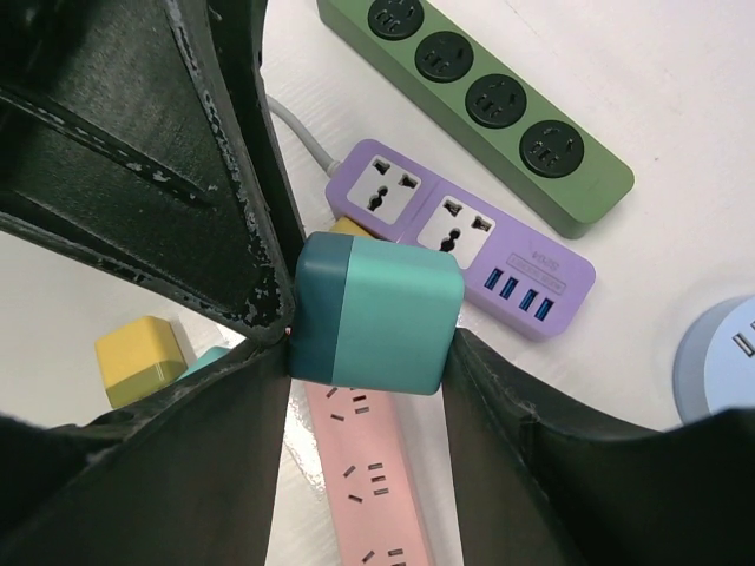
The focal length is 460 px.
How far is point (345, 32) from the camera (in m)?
0.32
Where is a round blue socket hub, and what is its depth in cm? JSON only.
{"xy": [714, 364], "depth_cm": 23.4}
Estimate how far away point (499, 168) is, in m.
0.28
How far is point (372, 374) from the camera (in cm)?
13.0
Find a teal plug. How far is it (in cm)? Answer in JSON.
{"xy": [379, 303], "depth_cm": 12.2}
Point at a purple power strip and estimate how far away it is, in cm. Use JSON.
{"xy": [523, 277], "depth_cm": 25.3}
